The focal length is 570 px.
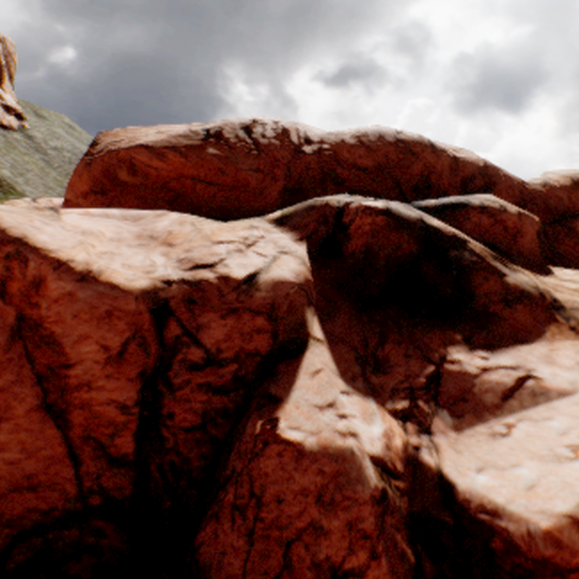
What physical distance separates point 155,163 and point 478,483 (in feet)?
61.7

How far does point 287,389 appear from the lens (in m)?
16.3

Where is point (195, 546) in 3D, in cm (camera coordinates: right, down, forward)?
(-214, 591, 1522)

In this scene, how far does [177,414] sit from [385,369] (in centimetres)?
607

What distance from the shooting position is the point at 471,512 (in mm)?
14030

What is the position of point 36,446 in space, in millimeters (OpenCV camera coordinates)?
(-6623, 3953, 16870)

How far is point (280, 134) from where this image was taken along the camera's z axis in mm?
28148

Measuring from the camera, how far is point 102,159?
2740 cm

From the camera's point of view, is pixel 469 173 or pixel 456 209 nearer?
pixel 456 209

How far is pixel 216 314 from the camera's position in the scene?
58.5 ft

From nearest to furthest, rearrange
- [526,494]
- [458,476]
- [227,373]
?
[526,494] < [458,476] < [227,373]

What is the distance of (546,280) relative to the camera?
22.6m

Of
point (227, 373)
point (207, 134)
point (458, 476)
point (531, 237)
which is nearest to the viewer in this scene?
point (458, 476)

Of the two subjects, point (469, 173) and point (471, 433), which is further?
point (469, 173)

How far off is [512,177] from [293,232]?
543 inches

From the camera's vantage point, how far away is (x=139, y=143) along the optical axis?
87.1 feet

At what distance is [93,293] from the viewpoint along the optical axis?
16677mm

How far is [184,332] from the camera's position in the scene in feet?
57.2

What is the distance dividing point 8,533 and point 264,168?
654 inches

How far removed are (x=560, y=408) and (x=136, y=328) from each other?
12039mm

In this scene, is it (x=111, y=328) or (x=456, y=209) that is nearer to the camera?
(x=111, y=328)

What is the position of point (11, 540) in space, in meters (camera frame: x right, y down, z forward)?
(-7.07, 6.25, 16.93)

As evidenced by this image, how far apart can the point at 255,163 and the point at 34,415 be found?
1447cm
